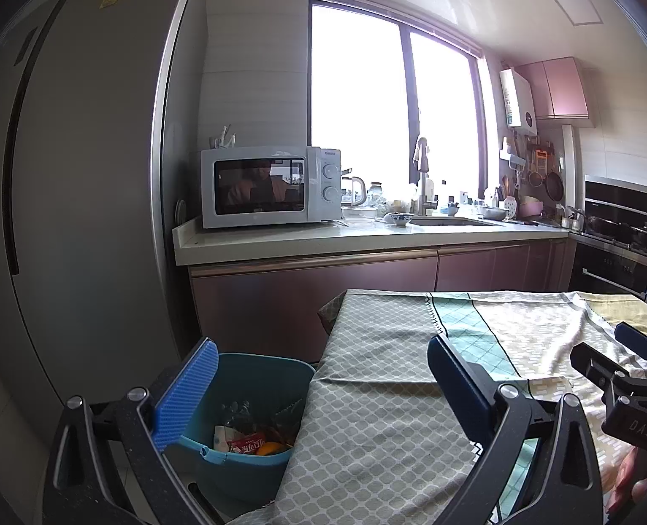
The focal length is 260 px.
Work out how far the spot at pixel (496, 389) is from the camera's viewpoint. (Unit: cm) It's roughly 6.1 cm from the lens.
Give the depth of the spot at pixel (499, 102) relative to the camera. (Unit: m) I'd estimate 1.407 m.
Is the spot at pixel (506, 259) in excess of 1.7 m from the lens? nope
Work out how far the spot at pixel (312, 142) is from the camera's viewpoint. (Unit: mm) That's 1264 mm.
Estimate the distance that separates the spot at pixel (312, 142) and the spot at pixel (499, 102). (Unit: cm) roughly 160.2 cm
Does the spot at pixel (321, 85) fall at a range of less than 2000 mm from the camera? yep
